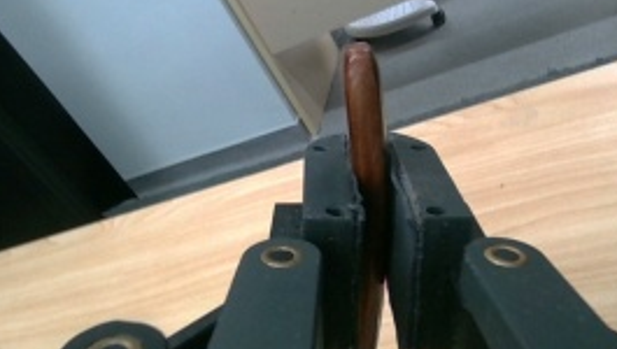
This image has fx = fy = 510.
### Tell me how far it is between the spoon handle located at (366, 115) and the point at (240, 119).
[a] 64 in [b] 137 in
a

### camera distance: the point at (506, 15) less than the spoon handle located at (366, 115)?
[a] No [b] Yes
a

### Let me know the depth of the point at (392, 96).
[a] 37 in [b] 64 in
b

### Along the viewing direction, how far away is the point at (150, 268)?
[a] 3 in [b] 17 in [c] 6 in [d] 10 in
b

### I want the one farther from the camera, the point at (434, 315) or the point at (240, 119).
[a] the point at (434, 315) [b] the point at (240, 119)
b

